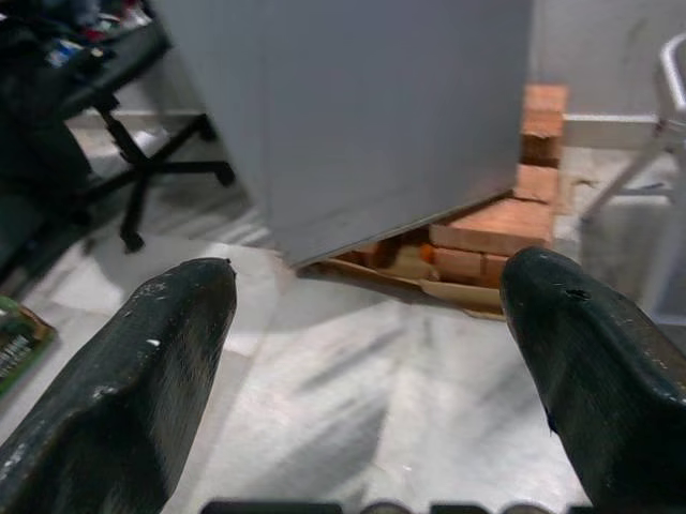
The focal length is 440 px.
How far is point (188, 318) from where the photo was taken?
7.3 centimetres

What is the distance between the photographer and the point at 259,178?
66.3 cm

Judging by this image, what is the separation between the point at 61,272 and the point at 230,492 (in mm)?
910

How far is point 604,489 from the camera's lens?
2.66 inches

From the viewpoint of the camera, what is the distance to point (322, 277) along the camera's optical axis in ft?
3.400

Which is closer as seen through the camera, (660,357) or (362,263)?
(660,357)

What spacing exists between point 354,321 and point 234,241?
0.454 m

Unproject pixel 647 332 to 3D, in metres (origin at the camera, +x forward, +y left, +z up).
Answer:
(0.066, -0.046, -0.011)

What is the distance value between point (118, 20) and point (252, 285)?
0.705 meters

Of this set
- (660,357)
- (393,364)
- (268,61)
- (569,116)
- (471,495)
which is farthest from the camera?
(569,116)

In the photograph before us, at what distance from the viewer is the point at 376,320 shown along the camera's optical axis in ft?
3.050

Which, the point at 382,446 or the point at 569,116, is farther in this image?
the point at 569,116

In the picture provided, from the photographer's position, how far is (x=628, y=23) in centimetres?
87.3

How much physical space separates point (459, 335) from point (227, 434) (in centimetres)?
49.4

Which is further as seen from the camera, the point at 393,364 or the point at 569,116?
the point at 569,116

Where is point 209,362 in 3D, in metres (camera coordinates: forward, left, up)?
(0.086, 0.027, -0.021)

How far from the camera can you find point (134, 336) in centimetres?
6.5

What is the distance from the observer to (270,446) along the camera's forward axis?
0.818m

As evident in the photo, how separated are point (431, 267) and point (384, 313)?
0.144m

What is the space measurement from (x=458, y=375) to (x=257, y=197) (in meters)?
0.491

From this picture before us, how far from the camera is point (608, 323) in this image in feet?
0.220

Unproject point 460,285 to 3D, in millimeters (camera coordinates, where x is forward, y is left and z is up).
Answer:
(872, -229, -57)

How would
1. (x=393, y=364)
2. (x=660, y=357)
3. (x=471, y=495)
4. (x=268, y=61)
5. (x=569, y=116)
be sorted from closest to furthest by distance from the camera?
1. (x=660, y=357)
2. (x=268, y=61)
3. (x=471, y=495)
4. (x=393, y=364)
5. (x=569, y=116)
